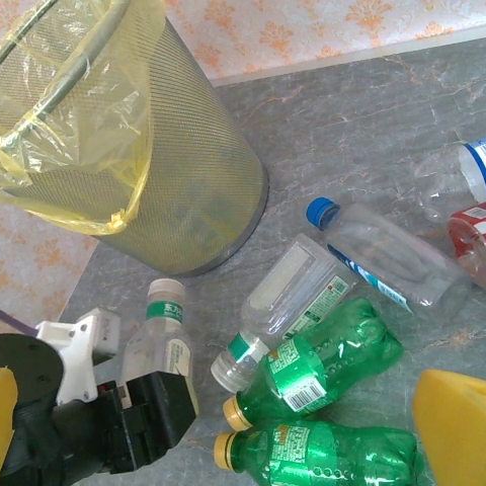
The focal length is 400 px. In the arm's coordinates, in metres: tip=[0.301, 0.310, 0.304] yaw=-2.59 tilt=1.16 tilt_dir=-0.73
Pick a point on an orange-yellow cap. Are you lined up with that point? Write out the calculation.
Orange-yellow cap: at (234, 415)
Going straight down, the gripper lands at: (435, 475)
Offset right in the picture ≈ -0.139 m
Offset up in the picture ≈ 0.050 m
Picture right, in the arm's axes = (cos(yaw), sin(yaw)) = (cos(-2.59), sin(-2.59)) = (-0.852, -0.524)
Picture up, in the arm's axes = (-sin(yaw), cos(yaw)) = (0.524, -0.852)
Move = offset right · picture right + offset up · picture up = -0.139 · (-0.852, -0.524) + 0.050 · (0.524, -0.852) = (0.145, 0.030) m
New position = tip + move = (0.301, 0.310) + (0.145, 0.030) = (0.446, 0.340) m
Distance to move = √(0.145² + 0.030²) = 0.148 m
Lined up (within 0.02 m)? 0.148 ≥ 0.02, so no
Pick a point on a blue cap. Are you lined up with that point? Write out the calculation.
Blue cap: at (319, 207)
Going straight down, the gripper lands at: (435, 475)
Offset right in the picture ≈ -0.030 m
Offset up in the picture ≈ 0.235 m
Picture right, in the arm's axes = (cos(yaw), sin(yaw)) = (cos(-2.59), sin(-2.59)) = (-0.852, -0.524)
Picture up, in the arm's axes = (-sin(yaw), cos(yaw)) = (0.524, -0.852)
Move = offset right · picture right + offset up · picture up = -0.030 · (-0.852, -0.524) + 0.235 · (0.524, -0.852) = (0.149, -0.184) m
New position = tip + move = (0.301, 0.310) + (0.149, -0.184) = (0.450, 0.126) m
Distance to move = √(0.149² + (-0.184)²) = 0.237 m
Lined up (within 0.02 m)? 0.237 ≥ 0.02, so no
